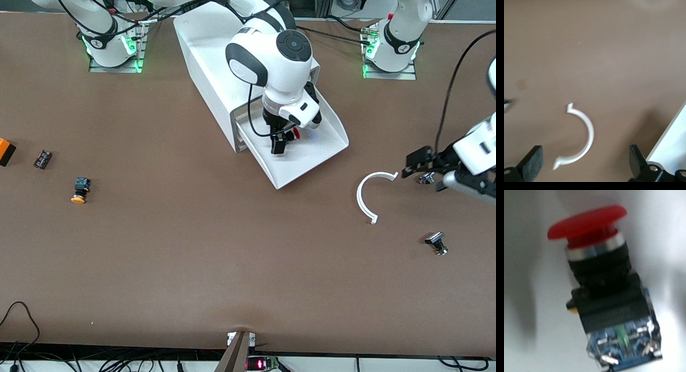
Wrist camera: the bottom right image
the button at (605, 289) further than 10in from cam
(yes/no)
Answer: No.
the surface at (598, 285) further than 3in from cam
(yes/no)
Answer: Yes.
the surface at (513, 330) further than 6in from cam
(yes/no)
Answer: Yes.
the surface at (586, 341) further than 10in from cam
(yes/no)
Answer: No.
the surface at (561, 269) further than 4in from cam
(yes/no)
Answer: Yes.
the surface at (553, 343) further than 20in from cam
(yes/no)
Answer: No.
